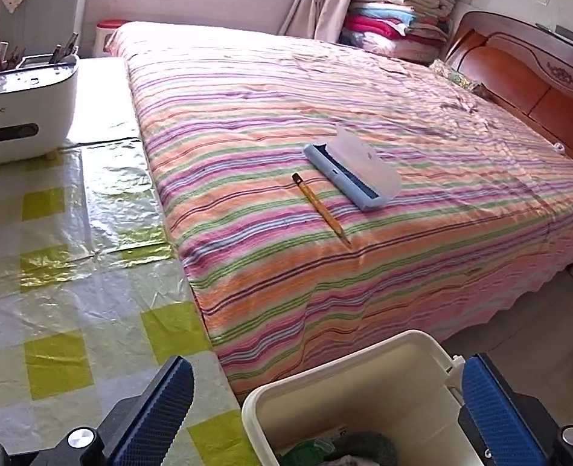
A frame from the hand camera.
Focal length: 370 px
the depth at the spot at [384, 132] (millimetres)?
about 804 millimetres
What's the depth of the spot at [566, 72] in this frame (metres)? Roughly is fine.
about 1.57 metres
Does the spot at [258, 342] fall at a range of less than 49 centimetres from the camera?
yes
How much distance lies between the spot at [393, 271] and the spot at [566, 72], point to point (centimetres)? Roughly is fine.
about 207 centimetres
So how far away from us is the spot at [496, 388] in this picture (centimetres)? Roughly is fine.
about 8 centimetres
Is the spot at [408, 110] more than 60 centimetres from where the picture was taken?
yes
